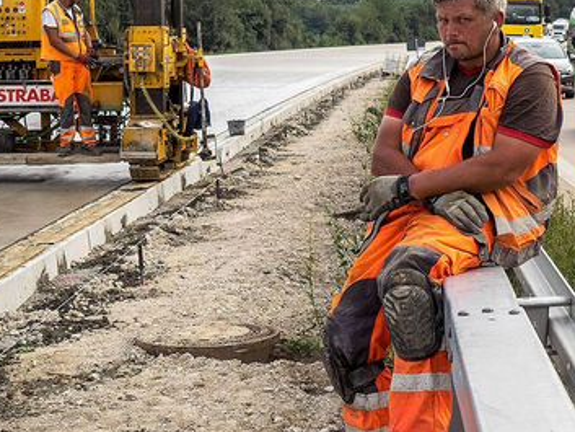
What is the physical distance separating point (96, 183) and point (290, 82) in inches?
1277

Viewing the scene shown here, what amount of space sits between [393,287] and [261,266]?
621 cm

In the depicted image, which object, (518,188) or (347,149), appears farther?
(347,149)

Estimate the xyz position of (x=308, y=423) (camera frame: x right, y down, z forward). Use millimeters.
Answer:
(98, 955, 6455)

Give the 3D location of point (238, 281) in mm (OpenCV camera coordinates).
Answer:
(-350, 468, 10058)

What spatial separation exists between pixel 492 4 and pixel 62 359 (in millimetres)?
3766

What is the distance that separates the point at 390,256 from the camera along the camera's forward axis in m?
4.70

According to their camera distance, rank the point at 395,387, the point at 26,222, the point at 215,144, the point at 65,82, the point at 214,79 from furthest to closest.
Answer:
the point at 214,79
the point at 215,144
the point at 65,82
the point at 26,222
the point at 395,387

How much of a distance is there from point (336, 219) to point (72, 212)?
2.58 metres

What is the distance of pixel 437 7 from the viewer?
506 cm

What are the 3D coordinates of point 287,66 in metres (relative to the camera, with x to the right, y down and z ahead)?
(0.00, -7.07, 65.82)

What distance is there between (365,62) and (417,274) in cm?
6816

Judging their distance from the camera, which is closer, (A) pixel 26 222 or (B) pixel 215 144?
(A) pixel 26 222

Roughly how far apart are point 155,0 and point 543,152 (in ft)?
37.9

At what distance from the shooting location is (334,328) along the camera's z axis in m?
4.77

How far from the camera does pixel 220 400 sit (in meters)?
6.89

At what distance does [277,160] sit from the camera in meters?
20.4

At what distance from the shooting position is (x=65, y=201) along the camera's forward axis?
15.2m

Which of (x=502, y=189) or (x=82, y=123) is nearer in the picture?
(x=502, y=189)

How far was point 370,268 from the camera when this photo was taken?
485cm

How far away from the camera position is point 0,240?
1228cm

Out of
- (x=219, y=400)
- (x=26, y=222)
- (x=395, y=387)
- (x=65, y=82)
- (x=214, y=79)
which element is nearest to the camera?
(x=395, y=387)

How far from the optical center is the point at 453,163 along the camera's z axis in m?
4.99
